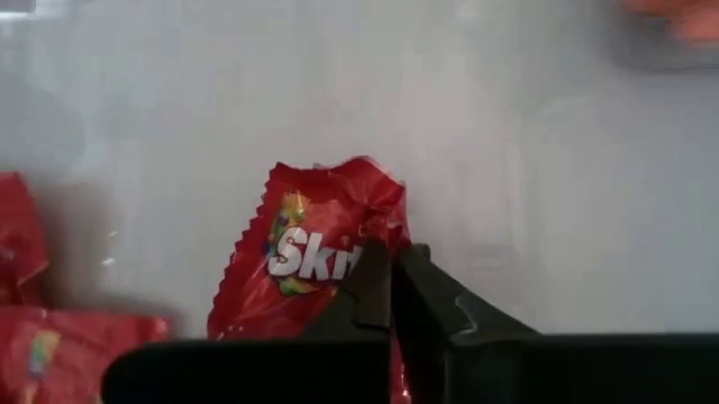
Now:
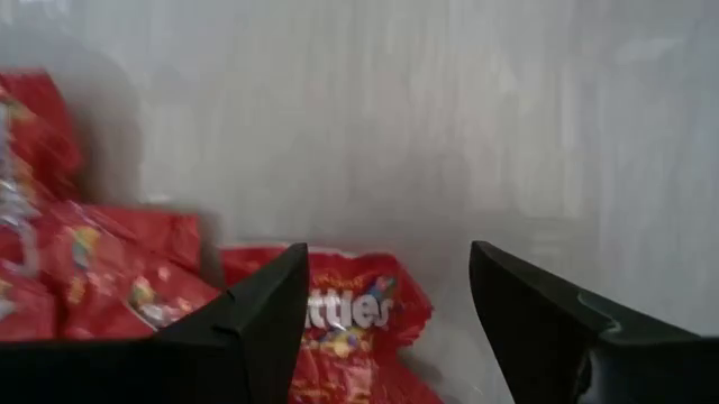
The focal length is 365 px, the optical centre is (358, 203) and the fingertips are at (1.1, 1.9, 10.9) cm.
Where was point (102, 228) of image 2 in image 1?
[64, 333]
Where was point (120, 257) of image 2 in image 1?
[82, 365]
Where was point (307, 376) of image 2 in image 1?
out of view
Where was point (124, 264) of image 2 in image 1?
[85, 372]
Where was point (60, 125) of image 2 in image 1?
[28, 227]
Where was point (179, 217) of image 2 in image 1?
[148, 320]
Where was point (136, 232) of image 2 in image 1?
[101, 338]
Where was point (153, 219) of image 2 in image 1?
[120, 323]
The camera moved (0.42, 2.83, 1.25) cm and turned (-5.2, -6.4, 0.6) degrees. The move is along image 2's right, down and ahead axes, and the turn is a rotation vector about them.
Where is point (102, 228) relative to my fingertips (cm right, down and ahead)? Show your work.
In image 1: (64, 333)
Lens distortion: small
Corrected for the turn = (64, 333) rotated by (5.2, 6.4, -0.6) degrees = (133, 291)
Shift in y = 291 - 228 = 63 px
Pixels from centre = 291 - 203 = 88 px
Depth = (focal length * move down - pixels from centre * move ahead) / shift = (365 * 2.83 - 88 * 1.25) / 63 = (1032.95 - 110) / 63 = 922.95 / 63 = 14.7 cm
Right of the camera ≈ -10.5 cm
Down from the camera ≈ 1.0 cm
From the fingertips = (right, down, depth) - fingertips = (-10.5, 1.0, 14.7) - (1.1, 1.9, 10.9) = (-11.6, -0.9, 3.8) cm
Would the fingertips close on that exact spot? no
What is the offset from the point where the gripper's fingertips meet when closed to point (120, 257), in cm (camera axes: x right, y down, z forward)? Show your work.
In image 1: (82, 365)
Lens distortion: small
Corrected for the turn = (82, 365) rotated by (5.2, 6.4, -0.6) degrees = (150, 319)
Shift in y = 319 - 257 = 62 px
Pixels from centre = 319 - 203 = 116 px
Depth = (focal length * move down - pixels from centre * move ahead) / shift = (365 * 2.83 - 116 * 1.25) / 62 = (1032.95 - 145) / 62 = 887.95 / 62 = 14.3 cm
Right of the camera = (x - centre x) * depth / focal length = (120 - 358) * 14.3 / 365 = -9.3 cm
Down from the camera = (y - centre y) * depth / focal length = (257 - 203) * 14.3 / 365 = 2.1 cm
From the fingertips = (right, down, depth) - fingertips = (-9.3, 2.1, 14.3) - (1.1, 1.9, 10.9) = (-10.4, 0.2, 3.4) cm
Would the fingertips close on that exact spot? no
